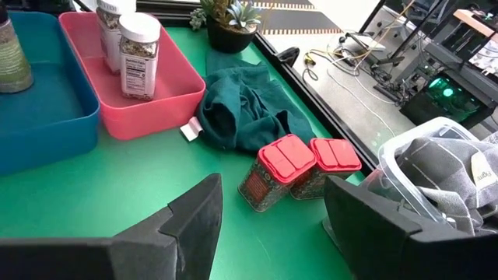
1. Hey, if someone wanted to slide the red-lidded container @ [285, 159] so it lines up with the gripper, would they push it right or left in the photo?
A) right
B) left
B)
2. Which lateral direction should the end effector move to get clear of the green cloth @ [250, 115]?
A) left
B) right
B)
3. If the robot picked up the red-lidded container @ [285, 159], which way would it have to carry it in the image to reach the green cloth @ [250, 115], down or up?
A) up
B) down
A)
